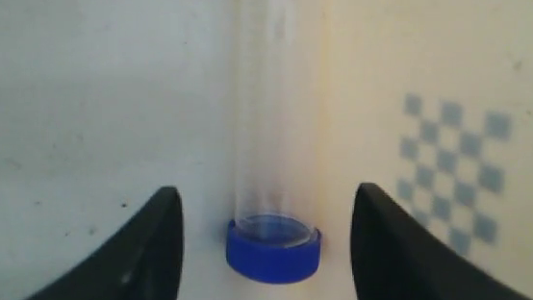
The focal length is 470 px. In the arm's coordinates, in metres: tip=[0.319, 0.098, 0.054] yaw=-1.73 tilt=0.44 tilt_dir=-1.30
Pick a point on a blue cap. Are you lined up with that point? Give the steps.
Blue cap: at (266, 262)
Spot straight below the gripper: (200, 150)
Offset right in the image ≈ 0.014 m
Offset up in the image ≈ -0.032 m
Image right, in the arm's axes = (cos(yaw), sin(yaw)) = (cos(-1.73), sin(-1.73)) = (-0.159, -0.987)
Image up, in the arm's axes = (-sin(yaw), cos(yaw)) = (0.987, -0.159)
Move = offset right × image right + offset up × image up = 0.014 × (-0.159, -0.987) + (-0.032) × (0.987, -0.159) = (-0.034, -0.009) m
New position = tip + move = (0.319, 0.098) + (-0.034, -0.009) = (0.285, 0.089) m
Length of the move = √((-0.034)² + (-0.009)²) = 0.035 m
Lined up (within 0.02 m)? 0.035 ≥ 0.02, so no
